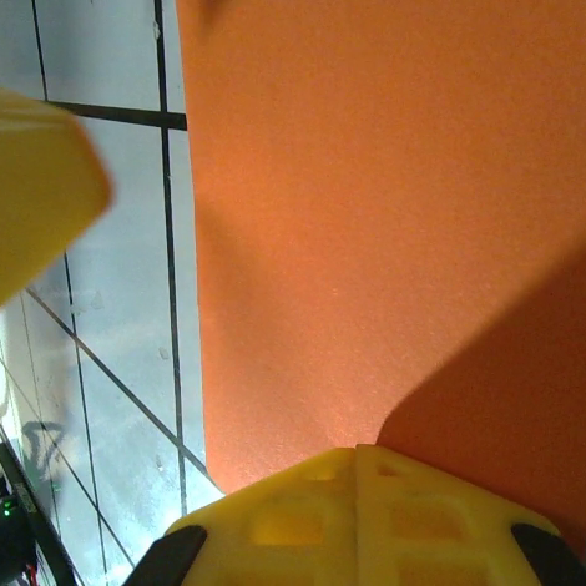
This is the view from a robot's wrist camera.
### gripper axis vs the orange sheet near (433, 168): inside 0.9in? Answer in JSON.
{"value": false}

